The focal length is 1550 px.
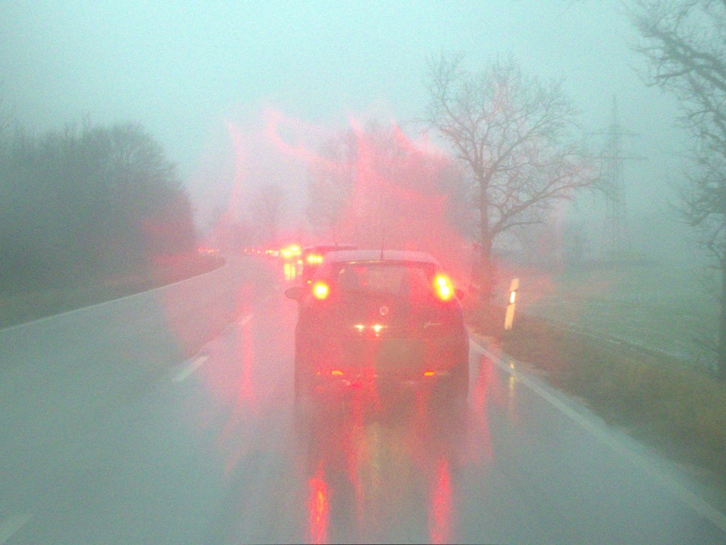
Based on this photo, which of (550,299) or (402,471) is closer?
(402,471)

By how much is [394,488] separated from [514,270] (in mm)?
13234

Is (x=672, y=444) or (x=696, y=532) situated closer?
(x=696, y=532)

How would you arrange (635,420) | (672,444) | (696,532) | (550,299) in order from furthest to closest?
(550,299)
(635,420)
(672,444)
(696,532)

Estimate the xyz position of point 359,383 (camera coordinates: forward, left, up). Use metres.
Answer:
(13.80, 0.03, -0.98)

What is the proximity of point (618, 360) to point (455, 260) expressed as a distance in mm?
5460

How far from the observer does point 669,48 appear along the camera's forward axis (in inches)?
1076

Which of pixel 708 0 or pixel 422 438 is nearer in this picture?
pixel 422 438

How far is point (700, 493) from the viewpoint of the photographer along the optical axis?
9539 mm

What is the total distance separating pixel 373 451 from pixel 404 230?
1.96m

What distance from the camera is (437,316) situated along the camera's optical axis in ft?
45.5

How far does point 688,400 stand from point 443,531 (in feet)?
9.81

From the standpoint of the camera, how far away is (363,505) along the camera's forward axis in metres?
13.7

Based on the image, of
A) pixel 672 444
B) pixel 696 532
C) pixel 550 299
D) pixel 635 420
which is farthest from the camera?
pixel 550 299

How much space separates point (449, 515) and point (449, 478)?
1.10 ft

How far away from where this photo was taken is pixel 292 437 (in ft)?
44.9

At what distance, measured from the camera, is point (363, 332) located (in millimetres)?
13683

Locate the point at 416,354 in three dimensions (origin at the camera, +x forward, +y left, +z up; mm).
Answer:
(13793, -477, -718)

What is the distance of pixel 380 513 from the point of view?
13699mm

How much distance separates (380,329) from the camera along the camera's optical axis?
544 inches

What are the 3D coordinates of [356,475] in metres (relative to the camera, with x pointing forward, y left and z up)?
(13.72, 0.05, -1.78)

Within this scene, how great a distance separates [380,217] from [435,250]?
587 mm

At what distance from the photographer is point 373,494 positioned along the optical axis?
13729 millimetres
